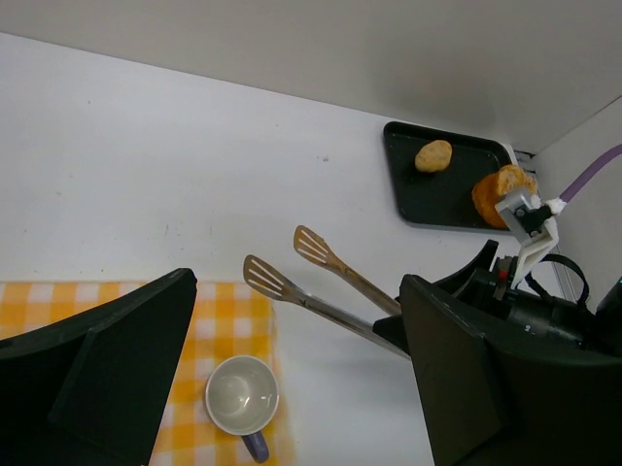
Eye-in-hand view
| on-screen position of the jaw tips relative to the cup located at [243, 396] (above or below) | above |
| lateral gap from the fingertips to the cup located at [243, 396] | left: 7.7 cm |
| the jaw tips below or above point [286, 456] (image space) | above |
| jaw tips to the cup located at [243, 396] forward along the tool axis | 6.2 cm |
